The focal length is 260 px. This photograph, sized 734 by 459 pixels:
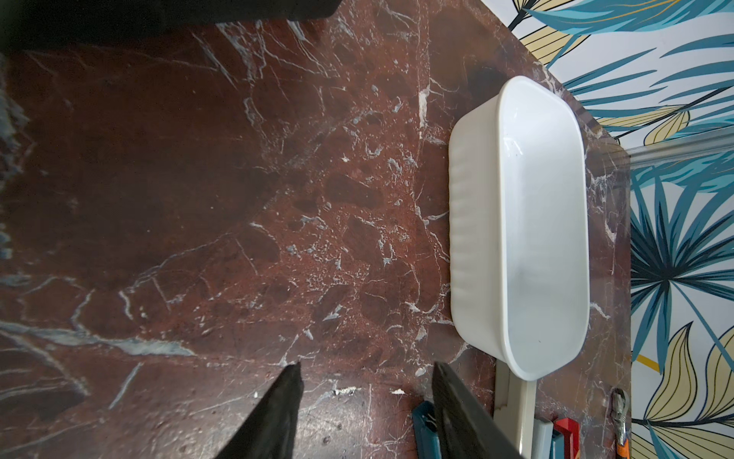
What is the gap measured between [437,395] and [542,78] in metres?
0.464

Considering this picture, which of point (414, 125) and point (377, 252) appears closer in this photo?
point (377, 252)

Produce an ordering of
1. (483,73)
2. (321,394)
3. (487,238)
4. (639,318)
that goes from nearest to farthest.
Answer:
(321,394)
(487,238)
(483,73)
(639,318)

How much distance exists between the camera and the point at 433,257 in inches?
9.84

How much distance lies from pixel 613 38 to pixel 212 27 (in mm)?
514

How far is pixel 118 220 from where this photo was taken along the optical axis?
0.434ft

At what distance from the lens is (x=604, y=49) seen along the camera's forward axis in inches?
15.13

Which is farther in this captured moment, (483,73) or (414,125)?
(483,73)

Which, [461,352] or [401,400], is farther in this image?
[461,352]

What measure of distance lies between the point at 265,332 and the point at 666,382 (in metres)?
0.829

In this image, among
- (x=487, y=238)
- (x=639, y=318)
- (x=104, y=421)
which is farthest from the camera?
(x=639, y=318)

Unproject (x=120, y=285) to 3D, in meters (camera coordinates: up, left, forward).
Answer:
(-0.027, 0.126, 0.132)

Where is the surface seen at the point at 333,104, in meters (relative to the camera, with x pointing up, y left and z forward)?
(0.090, 0.025, 0.199)

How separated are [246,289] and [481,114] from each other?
22.8 cm

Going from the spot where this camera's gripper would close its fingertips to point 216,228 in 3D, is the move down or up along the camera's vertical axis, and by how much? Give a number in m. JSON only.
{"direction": "up", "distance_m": 0.051}

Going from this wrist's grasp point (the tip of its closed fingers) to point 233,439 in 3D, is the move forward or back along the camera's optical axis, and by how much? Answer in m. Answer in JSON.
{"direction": "back", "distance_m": 0.033}

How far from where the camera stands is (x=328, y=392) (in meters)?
0.189

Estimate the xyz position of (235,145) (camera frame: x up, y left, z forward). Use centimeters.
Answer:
(4.9, 8.2, 16.2)

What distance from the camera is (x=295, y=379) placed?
0.280ft

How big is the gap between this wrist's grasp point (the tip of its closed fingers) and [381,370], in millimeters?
133

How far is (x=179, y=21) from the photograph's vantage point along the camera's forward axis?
0.455 feet

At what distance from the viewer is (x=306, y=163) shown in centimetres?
18.6

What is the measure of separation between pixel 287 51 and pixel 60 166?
14.1 cm

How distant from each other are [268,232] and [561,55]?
1.659ft

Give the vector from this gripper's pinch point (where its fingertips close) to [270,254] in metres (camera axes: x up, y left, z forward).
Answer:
(0.035, 0.063, 0.076)

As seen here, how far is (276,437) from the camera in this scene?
0.230ft

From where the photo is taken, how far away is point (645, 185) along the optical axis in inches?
24.50
